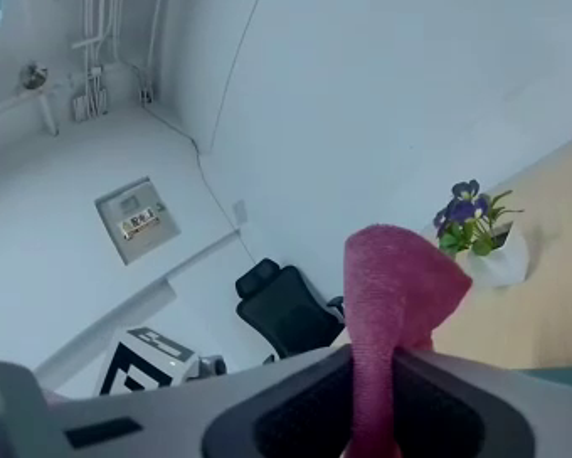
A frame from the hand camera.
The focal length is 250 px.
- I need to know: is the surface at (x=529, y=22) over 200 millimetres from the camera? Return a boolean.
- true
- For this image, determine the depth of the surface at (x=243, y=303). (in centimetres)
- It's about 188.5 centimetres away.
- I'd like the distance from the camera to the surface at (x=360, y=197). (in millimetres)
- Approximately 1196 millimetres.
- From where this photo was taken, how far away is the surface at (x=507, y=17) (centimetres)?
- Approximately 41.0 centimetres.
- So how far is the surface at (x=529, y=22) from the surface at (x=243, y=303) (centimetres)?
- About 213.7 centimetres apart.
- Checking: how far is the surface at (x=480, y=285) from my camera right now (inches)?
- About 12.4 inches.
